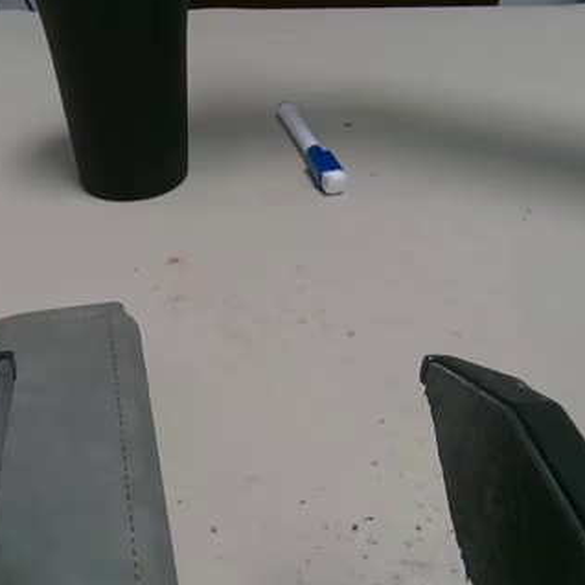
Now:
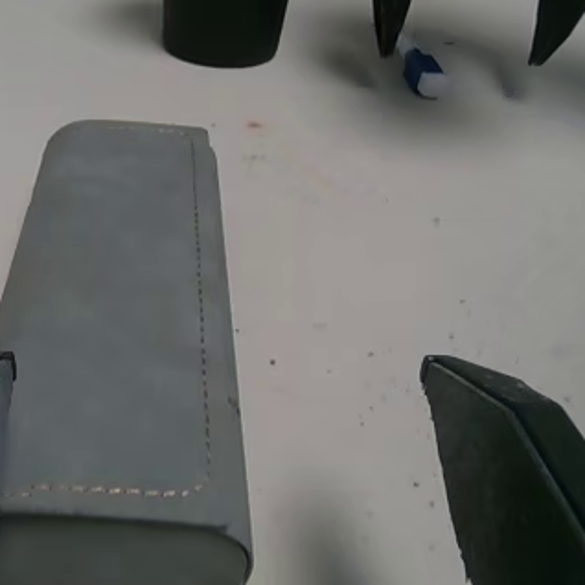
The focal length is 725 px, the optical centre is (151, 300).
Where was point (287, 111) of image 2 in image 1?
[203, 236]
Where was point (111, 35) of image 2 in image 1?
[31, 183]
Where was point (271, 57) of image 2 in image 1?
[183, 179]
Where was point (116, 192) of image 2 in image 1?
[45, 394]
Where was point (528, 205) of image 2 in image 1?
[434, 297]
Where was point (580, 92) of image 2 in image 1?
[472, 155]
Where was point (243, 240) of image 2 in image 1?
[175, 395]
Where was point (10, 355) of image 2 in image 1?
on the gripper
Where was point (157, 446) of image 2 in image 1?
out of view
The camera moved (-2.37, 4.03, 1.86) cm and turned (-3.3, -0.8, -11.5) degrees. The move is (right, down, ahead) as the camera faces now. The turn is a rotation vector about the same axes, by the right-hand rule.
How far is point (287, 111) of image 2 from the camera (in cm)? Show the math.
In image 1: (203, 236)
Lens distortion: small
Without the rotation = (203, 236) rotated by (3.3, 0.8, 11.5) degrees = (229, 207)
Disparity in y = 207 - 111 = 96 px
Pixels from centre = 207 - 300 = -93 px
Depth = (focal length * move down - pixels from centre * move ahead) / disparity = (725 * 4.03 - (-93) * 1.86) / 96 = (2921.75 - (-172.98)) / 96 = 3094.73 / 96 = 32.2 cm
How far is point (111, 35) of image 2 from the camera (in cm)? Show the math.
In image 1: (31, 183)
Lens distortion: small
Without the rotation = (31, 183) rotated by (3.3, 0.8, 11.5) degrees = (70, 119)
Disparity in y = 119 - 35 = 84 px
Pixels from centre = 119 - 300 = -181 px
Depth = (focal length * move down - pixels from centre * move ahead) / disparity = (725 * 4.03 - (-181) * 1.86) / 84 = (2921.75 - (-336.66)) / 84 = 3258.41 / 84 = 38.8 cm
